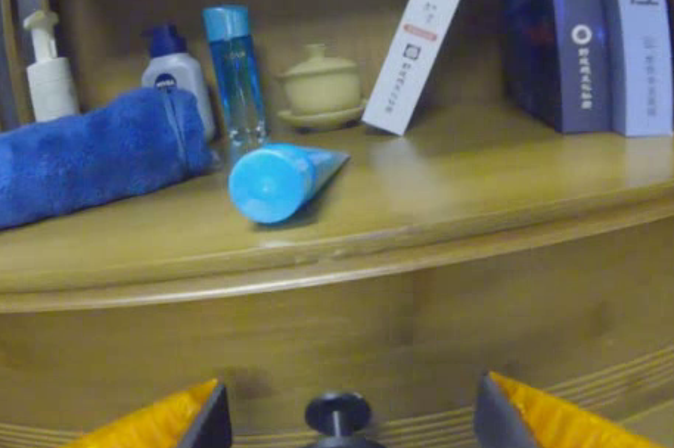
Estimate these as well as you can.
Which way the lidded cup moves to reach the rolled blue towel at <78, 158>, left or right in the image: left.
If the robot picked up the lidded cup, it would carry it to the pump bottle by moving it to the left in the frame.
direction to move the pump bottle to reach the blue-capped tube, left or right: right
